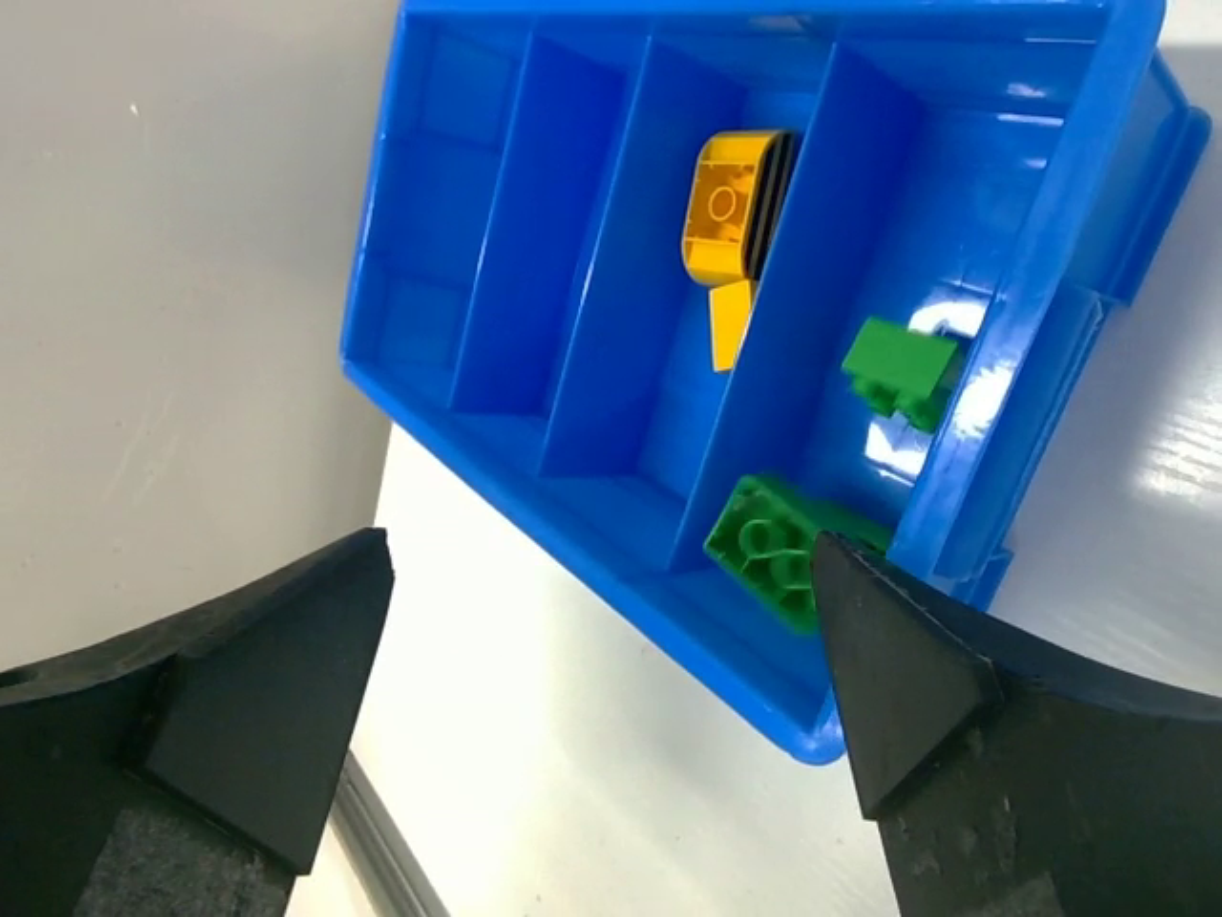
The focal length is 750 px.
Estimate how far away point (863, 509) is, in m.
0.272
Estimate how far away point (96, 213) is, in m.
0.443
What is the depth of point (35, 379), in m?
0.455
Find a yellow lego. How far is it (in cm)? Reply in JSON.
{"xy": [732, 300], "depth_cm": 27.8}
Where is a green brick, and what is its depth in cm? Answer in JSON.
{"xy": [760, 539], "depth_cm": 25.6}
